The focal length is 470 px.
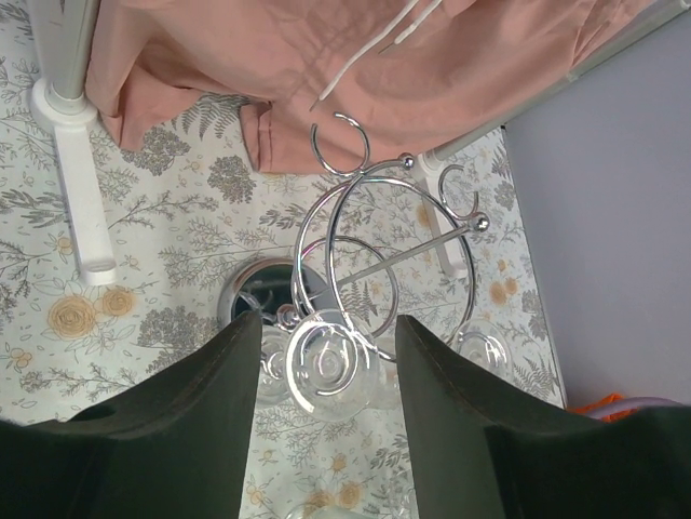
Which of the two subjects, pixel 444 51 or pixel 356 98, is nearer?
pixel 444 51

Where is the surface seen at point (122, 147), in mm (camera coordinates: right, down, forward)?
(-236, -118, 486)

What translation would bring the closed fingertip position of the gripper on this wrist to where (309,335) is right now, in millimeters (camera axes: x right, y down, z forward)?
(-18, 27, 139)

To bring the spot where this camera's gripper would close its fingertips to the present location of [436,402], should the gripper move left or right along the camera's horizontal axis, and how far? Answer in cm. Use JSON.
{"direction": "right", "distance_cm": 2.2}

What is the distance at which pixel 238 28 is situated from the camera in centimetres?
39.3

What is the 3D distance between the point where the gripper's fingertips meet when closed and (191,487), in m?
0.079

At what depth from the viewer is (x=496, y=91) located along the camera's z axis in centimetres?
51.1

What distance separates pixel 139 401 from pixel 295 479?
47.2 centimetres

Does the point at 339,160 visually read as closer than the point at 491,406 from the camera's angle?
No

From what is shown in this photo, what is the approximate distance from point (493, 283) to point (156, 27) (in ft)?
2.009

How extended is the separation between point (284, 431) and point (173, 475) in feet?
1.540

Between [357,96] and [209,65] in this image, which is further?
[357,96]

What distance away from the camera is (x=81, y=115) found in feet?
1.470

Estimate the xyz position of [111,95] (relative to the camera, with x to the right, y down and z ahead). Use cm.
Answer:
(-21.7, -15.2, 42.6)

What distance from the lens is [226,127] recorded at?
0.567m

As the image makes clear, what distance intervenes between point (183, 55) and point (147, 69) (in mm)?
75

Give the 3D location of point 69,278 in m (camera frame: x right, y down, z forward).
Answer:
(-0.261, 0.018, 0.430)

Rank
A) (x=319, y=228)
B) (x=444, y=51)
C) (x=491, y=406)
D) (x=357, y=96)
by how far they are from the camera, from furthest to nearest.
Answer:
(x=319, y=228)
(x=357, y=96)
(x=444, y=51)
(x=491, y=406)

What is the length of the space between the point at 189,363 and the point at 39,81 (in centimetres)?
46.8

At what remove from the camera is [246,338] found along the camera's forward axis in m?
0.122

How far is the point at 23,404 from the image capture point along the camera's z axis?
38.5cm

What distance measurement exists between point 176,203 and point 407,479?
43.3 centimetres

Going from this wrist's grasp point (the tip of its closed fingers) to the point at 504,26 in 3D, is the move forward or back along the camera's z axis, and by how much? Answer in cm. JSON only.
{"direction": "forward", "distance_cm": 25.7}

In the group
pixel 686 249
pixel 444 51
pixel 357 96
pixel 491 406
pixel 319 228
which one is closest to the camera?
pixel 491 406

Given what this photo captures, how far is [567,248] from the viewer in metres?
0.867

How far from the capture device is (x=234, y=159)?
56.3cm

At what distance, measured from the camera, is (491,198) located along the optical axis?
2.719 ft
